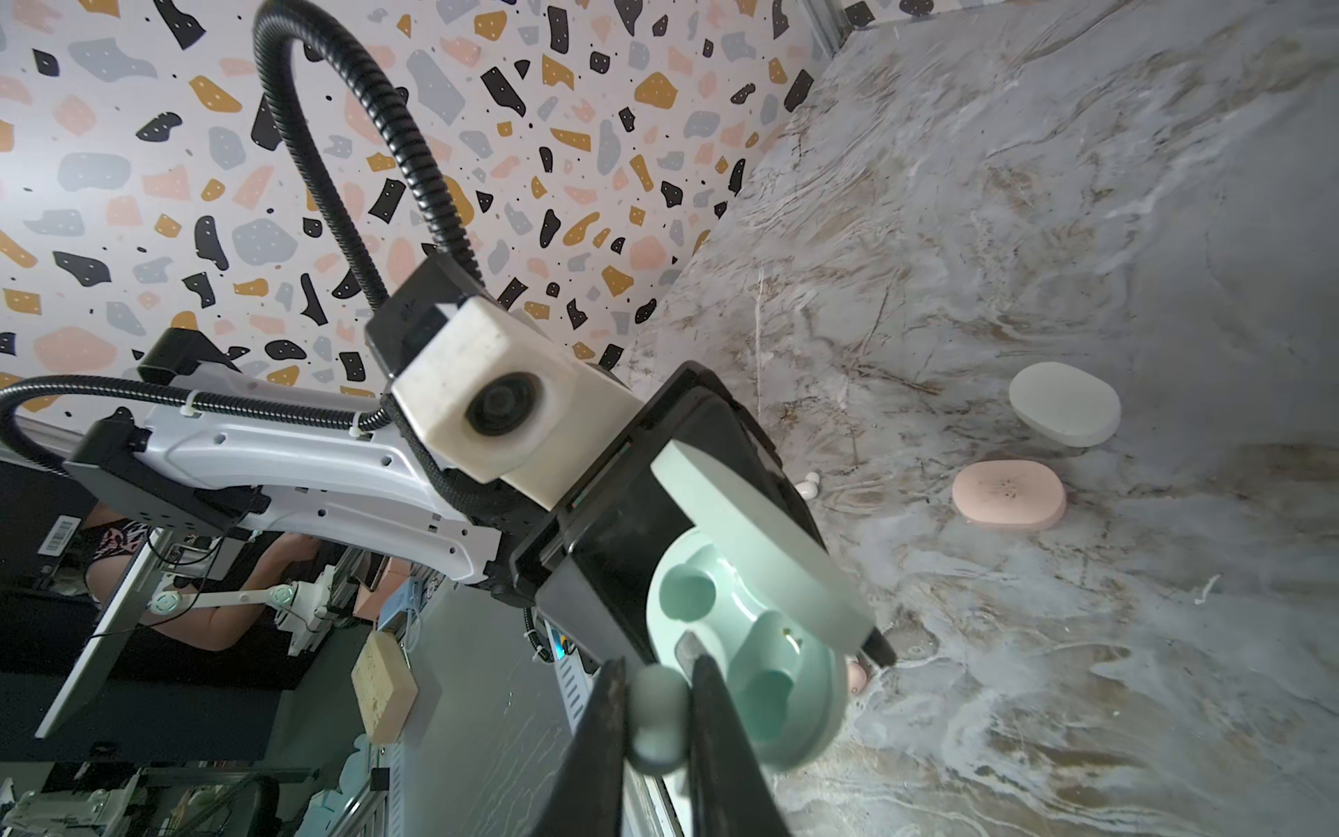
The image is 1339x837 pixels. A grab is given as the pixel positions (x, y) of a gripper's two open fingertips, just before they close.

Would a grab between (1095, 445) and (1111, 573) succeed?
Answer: No

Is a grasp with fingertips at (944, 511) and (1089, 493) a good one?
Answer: Yes

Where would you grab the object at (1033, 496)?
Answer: [[1010, 551], [1011, 457]]

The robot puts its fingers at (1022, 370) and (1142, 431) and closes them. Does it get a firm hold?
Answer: Yes

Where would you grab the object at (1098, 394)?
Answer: [[1029, 448], [1098, 372]]

